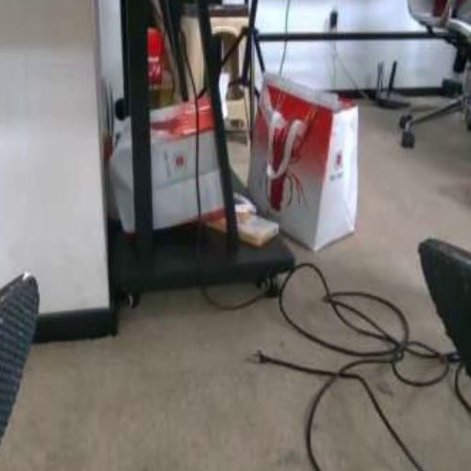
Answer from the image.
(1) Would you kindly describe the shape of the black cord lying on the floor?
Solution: It is long and thin, lying in loose, tangled loops.
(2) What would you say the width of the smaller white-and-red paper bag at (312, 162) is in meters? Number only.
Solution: 0.31
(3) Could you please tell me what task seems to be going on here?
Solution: No clear task is under way, though the gripper may be approaching the loose cable on the floor.
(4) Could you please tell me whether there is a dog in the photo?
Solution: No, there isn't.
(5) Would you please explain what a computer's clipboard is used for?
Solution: It temporarily holds copied or cut data so that it can be pasted elsewhere.
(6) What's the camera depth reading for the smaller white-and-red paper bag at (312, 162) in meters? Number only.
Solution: 1.20
